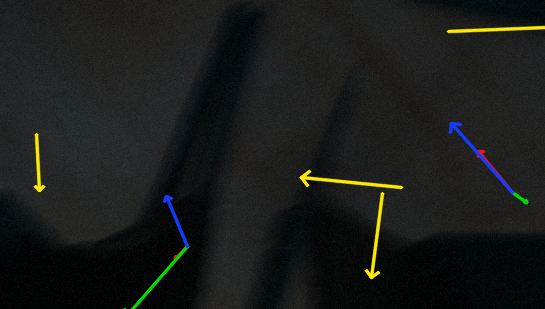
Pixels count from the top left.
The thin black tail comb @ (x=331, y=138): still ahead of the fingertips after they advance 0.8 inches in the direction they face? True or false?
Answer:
True
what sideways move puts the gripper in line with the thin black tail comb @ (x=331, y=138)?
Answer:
1.8 inches to the right
